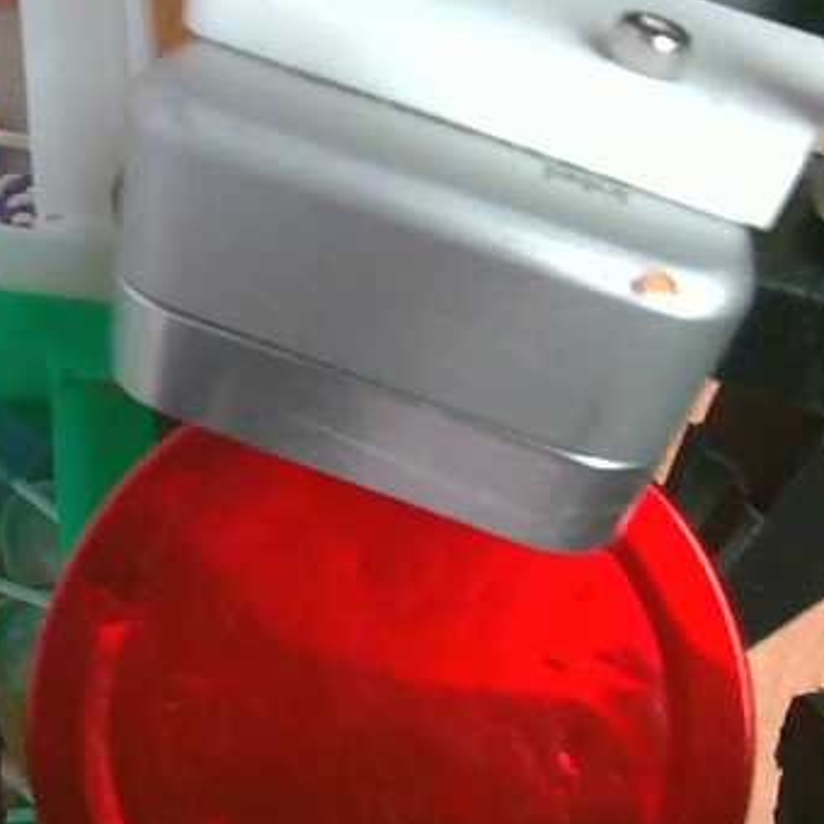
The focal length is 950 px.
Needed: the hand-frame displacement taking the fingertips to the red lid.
left by 3 mm, up by 9 mm and back by 7 mm

